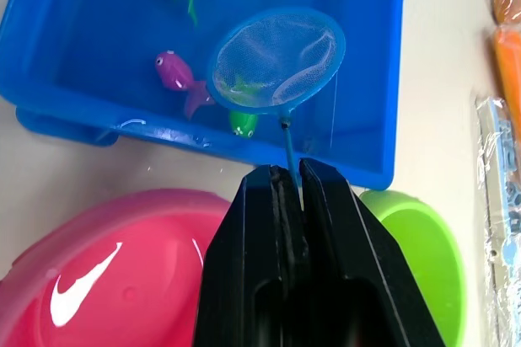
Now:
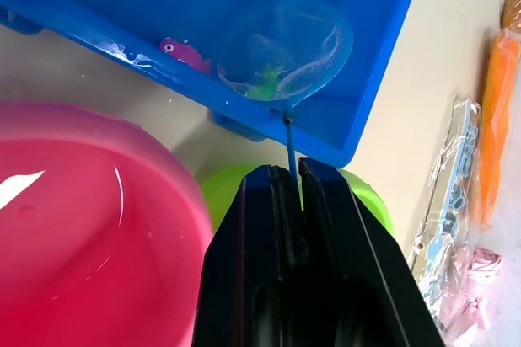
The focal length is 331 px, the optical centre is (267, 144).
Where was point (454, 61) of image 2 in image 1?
[462, 66]
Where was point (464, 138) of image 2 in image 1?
[499, 134]
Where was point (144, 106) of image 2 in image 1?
[202, 180]
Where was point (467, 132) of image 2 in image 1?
[500, 127]
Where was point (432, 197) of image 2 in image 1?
[488, 199]
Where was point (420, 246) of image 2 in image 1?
[493, 253]
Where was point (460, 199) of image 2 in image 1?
[518, 194]
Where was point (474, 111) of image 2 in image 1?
[499, 106]
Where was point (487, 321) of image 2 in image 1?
out of view
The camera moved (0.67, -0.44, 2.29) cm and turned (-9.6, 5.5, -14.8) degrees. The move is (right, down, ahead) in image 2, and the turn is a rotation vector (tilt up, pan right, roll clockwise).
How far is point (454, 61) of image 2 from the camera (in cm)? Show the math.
Same point in image 1: (462, 66)
Lens distortion: small
Corrected for the turn = (462, 66) rotated by (9.6, -5.5, 14.8) degrees = (448, 60)
Shift in x = 448 - 454 = -6 px, too small to triangulate
Estimated depth: about 38.3 cm
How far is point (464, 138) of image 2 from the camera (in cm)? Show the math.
Same point in image 1: (499, 134)
Lens distortion: small
Corrected for the turn = (499, 134) rotated by (9.6, -5.5, 14.8) degrees = (458, 134)
Shift in x = 458 - 464 = -6 px, too small to triangulate
Estimated depth: about 39.1 cm
